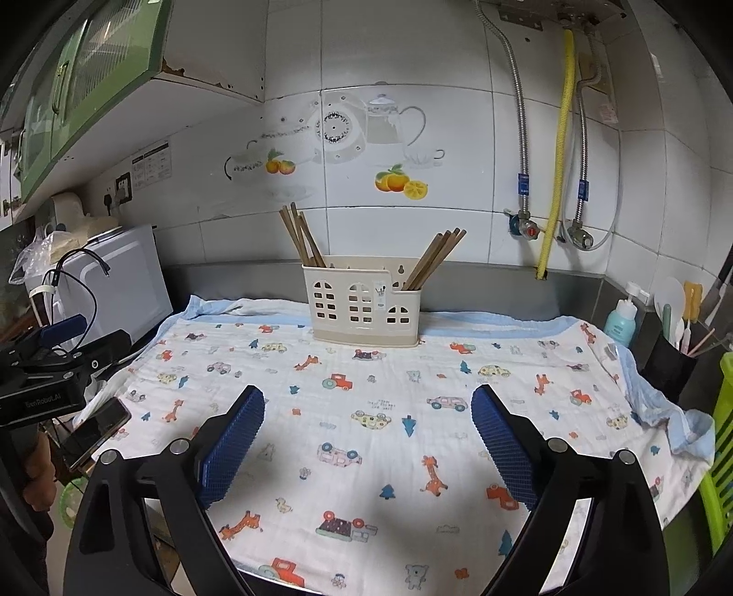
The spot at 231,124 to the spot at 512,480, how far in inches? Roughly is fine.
27
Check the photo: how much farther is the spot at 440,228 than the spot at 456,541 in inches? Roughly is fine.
13
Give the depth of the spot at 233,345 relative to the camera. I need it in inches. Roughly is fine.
20
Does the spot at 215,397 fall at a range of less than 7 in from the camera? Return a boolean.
false
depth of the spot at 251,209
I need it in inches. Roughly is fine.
22
